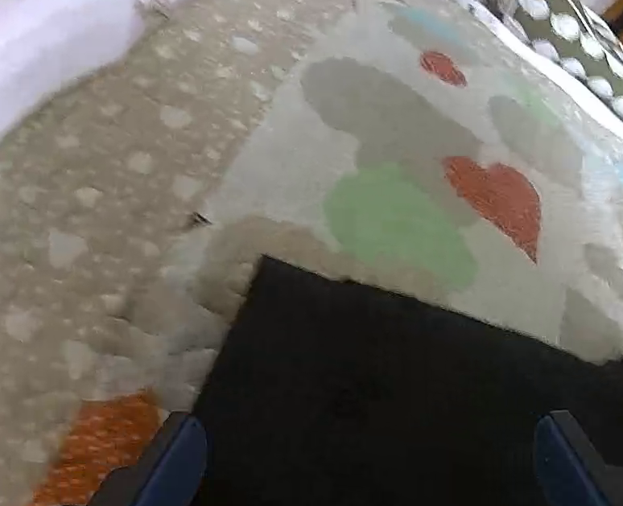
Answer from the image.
In the real scene, the black pants seen at (418, 466) and the patterned quilt seen at (361, 143) are separated by 19.5 cm, point to point.
The camera sees the black pants seen at (418, 466) at a depth of 17.2 cm.
Looking at the patterned quilt seen at (361, 143) and the spot at pixel (396, 343), what sits nearer the lens is the spot at pixel (396, 343).
The straight-line distance between the spot at pixel (246, 128) and the spot at pixel (600, 139) is 48.2 cm.
From the spot at pixel (129, 301) to the spot at pixel (418, 442) it is 12.4 cm.
The depth offset of the spot at pixel (348, 205) relative to the spot at pixel (129, 301) is 8.1 cm.
